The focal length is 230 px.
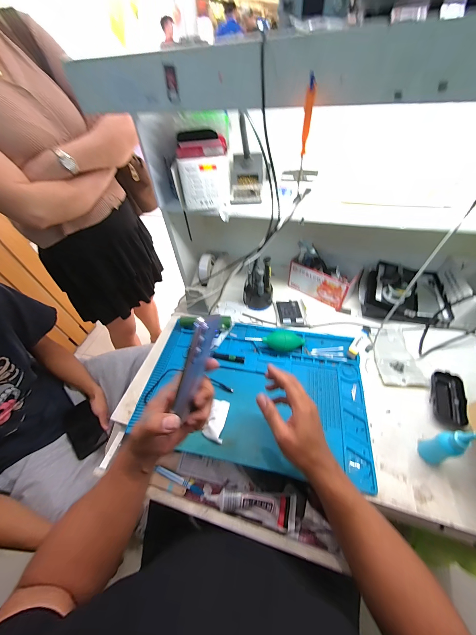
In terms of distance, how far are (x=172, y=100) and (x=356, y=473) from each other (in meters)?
0.634

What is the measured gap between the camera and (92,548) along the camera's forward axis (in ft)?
1.019

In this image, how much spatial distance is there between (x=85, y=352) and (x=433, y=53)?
196.0 centimetres

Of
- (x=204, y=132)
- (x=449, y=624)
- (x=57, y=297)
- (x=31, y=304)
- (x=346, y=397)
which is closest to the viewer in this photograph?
(x=449, y=624)

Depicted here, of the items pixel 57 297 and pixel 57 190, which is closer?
pixel 57 190

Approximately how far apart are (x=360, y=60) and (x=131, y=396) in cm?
65.2

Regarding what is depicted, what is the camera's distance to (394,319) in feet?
1.988

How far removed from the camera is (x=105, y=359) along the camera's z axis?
0.780m

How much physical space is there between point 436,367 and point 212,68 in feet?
2.162

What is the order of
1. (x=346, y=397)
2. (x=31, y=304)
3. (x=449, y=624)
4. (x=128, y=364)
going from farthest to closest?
(x=128, y=364) > (x=31, y=304) > (x=346, y=397) > (x=449, y=624)

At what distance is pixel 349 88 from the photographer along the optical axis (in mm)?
247

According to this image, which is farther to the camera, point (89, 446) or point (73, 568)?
point (89, 446)

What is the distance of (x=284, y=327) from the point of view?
61.8cm

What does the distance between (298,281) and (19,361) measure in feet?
2.626

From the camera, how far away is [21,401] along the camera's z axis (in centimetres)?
64.6

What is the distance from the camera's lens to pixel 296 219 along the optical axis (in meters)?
0.475

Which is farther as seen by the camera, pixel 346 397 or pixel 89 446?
pixel 89 446

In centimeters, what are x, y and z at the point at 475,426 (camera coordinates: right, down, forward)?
(41.2, 18.9, 39.8)

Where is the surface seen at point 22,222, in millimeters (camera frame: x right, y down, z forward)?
(-507, -224, 541)

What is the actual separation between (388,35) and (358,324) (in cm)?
51.5

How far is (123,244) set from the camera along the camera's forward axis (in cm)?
73.9

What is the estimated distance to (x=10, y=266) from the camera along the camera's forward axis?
1155 millimetres

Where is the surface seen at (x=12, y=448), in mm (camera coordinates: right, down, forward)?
(-612, 354, 624)
